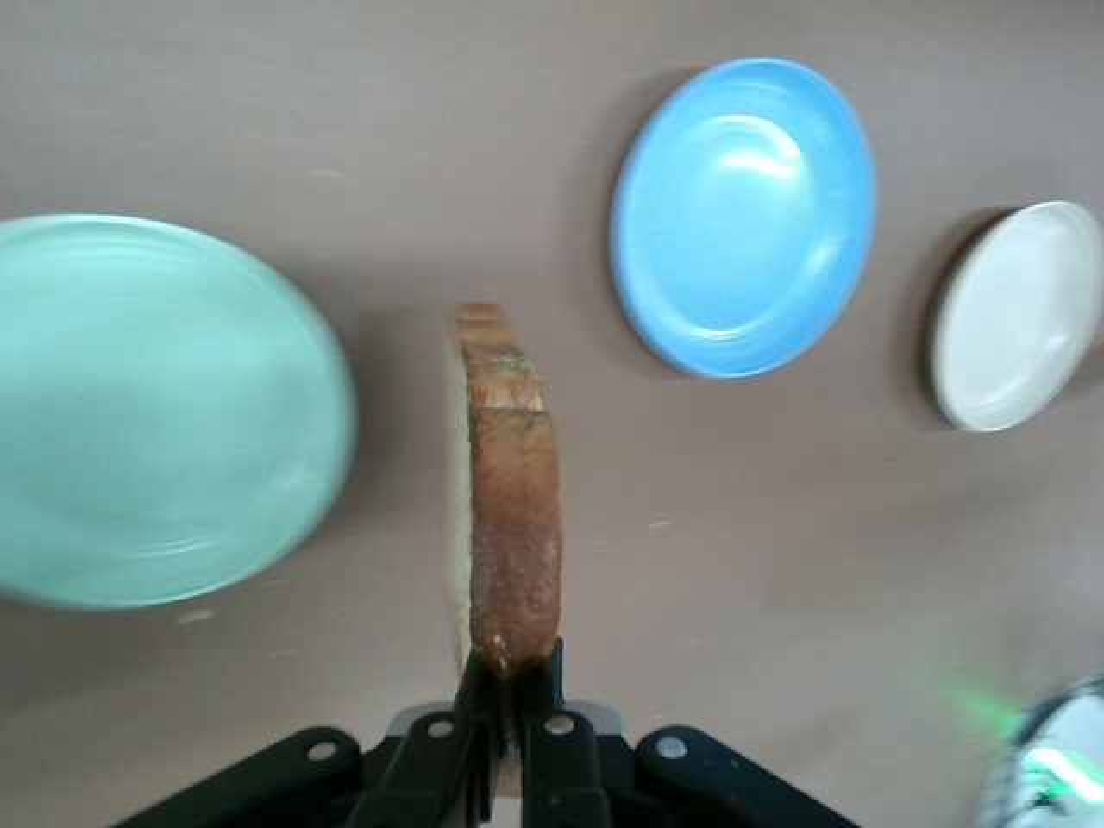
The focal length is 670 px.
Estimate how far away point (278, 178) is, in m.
0.34
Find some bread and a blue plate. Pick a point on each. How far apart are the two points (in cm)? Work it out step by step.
Bread: at (508, 551), depth ≈ 13.2 cm
Blue plate: at (742, 225), depth ≈ 44.5 cm
Gap in the image plane ≈ 20.6 cm
Depth gap = 44.5 − 13.2 = 31.3 cm
Total distance = √(gap in the image plane² + depth gap²) = √(20.6² + 31.3²) = 37.5 cm
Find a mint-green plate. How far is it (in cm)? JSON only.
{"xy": [178, 401], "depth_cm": 35.0}
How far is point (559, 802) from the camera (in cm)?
9.0
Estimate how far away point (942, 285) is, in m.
0.55
